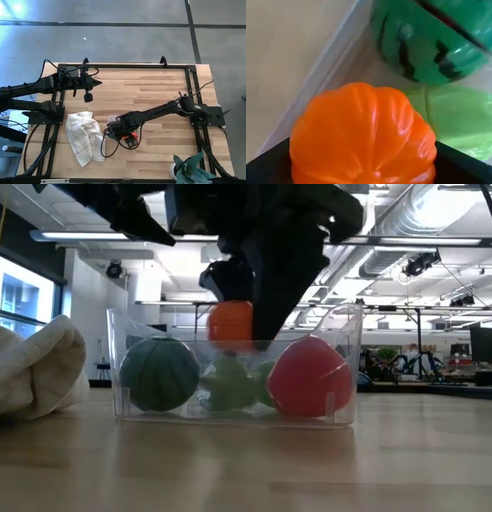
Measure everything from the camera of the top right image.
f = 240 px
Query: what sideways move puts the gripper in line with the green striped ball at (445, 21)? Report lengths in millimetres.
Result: Right: 33 mm
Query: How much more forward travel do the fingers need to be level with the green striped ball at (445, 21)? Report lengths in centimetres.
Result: About 0.7 cm
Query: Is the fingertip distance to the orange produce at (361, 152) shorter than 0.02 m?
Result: Nope
